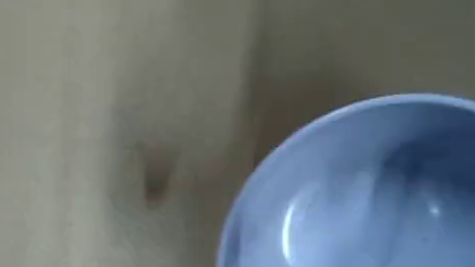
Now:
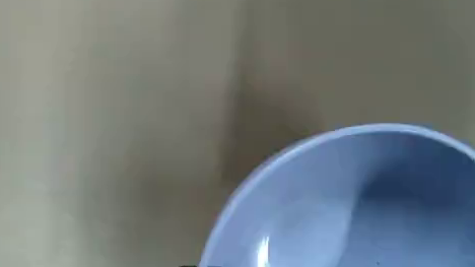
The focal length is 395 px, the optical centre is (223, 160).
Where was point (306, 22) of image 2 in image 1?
out of view
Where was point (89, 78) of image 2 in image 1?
[228, 30]
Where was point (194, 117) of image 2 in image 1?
[342, 78]
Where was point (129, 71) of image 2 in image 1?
[273, 23]
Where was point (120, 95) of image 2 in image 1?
[260, 51]
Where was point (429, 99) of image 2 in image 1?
out of view
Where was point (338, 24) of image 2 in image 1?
out of view
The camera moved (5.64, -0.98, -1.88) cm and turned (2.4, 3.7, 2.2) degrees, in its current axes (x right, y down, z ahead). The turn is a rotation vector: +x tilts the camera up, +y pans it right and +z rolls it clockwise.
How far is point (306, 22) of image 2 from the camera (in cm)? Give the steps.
Match in image 1: out of view, so can't triangulate
Depth by eye ≈ 20.0 cm
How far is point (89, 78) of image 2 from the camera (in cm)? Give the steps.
Match in image 1: (228, 30)
Lens distortion: small
With the camera's turn undone = (228, 30) rotated by (-2.4, -3.7, -2.2) degrees = (198, 48)
Shift in x = 198 - 89 = 109 px
Pixels from centre = 198 - 223 = -25 px
Depth = (focal length · move right - pixels from centre · move ahead) / shift = (395 · 5.64 - (-25) · (-1.88)) / 109 = (2227.8 - 47) / 109 = 2180.8 / 109 = 20.0 cm
